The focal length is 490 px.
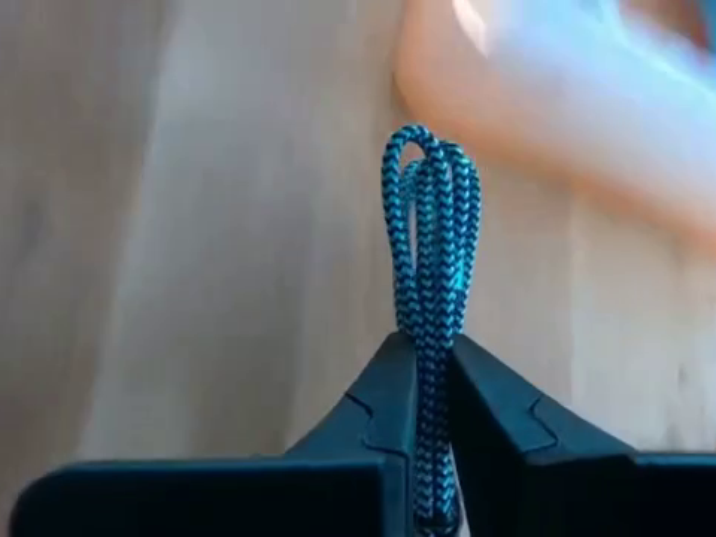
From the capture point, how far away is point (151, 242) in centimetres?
12.0

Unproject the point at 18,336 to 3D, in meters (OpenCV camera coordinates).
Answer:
(-0.072, 0.015, 0.107)

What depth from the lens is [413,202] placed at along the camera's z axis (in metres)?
0.112

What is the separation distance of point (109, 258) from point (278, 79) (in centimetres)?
6.7

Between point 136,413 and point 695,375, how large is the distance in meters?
0.194

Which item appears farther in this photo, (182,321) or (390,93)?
(390,93)

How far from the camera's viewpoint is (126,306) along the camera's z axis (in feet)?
0.378

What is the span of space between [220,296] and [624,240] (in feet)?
0.484

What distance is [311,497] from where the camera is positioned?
3.5cm

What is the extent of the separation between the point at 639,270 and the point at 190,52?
17.0 cm

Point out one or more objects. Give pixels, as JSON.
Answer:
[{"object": "teal braided USB cable", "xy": [428, 209]}]

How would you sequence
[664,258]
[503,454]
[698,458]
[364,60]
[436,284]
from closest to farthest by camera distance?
[698,458] → [503,454] → [436,284] → [364,60] → [664,258]

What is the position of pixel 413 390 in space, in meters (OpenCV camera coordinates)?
(0.009, 0.020, 0.077)

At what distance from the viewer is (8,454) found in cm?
10.3

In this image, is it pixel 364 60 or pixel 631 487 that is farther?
pixel 364 60

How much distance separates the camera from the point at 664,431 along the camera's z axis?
16.7 cm

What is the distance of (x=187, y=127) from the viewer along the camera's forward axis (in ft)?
0.419

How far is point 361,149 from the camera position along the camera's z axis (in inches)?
5.68
